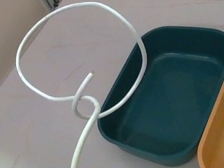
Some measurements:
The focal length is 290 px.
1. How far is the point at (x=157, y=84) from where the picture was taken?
Approx. 21.9 inches
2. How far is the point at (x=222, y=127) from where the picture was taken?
Approx. 18.0 inches
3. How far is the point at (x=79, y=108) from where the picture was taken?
Approx. 23.2 inches
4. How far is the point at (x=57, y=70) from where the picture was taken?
Approx. 26.8 inches
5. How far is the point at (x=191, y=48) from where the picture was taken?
Approx. 21.8 inches
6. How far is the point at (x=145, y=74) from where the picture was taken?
Approx. 22.7 inches
